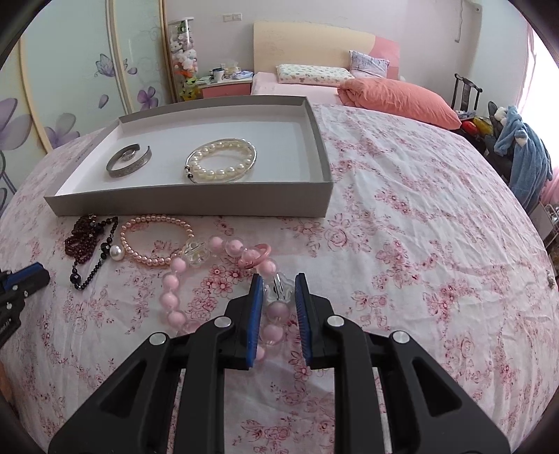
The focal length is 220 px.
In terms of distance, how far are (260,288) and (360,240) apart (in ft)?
0.279

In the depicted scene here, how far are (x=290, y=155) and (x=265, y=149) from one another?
0.098ft

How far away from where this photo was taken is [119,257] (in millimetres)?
132

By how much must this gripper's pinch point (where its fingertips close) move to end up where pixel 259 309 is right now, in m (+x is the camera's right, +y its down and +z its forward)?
(-0.010, 0.001, -0.037)

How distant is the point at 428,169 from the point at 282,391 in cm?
27.8

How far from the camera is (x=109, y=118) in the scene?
3.095ft

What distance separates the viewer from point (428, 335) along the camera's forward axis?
10.1 centimetres

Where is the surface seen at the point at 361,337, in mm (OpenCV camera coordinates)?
(29, 40, 66)

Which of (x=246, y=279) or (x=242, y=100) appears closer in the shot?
(x=246, y=279)

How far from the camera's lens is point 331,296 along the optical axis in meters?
0.123

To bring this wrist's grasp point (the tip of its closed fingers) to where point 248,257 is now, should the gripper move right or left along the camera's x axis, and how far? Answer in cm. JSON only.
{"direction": "left", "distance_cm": 2.0}

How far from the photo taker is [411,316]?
0.111 m

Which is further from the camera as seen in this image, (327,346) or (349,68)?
(349,68)

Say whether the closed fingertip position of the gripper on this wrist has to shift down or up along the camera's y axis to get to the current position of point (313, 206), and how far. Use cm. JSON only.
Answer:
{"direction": "up", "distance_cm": 5.1}

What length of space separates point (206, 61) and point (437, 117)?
6.607ft

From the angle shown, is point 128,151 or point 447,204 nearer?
point 447,204

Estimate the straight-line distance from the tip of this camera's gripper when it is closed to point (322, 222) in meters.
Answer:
0.060

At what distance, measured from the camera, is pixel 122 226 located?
15.0 centimetres

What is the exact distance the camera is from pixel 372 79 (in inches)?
37.60

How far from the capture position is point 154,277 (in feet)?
0.417

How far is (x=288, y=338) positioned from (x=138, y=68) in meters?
1.962

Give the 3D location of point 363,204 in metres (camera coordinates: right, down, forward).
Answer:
(0.072, -0.019, 0.173)

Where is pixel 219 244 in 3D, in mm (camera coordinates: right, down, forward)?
(-40, 12, 142)

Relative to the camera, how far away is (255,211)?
0.155 metres

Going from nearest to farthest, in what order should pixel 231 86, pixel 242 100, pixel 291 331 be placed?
pixel 291 331 → pixel 242 100 → pixel 231 86

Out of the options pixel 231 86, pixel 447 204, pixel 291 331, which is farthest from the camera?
pixel 231 86

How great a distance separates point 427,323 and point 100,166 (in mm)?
401
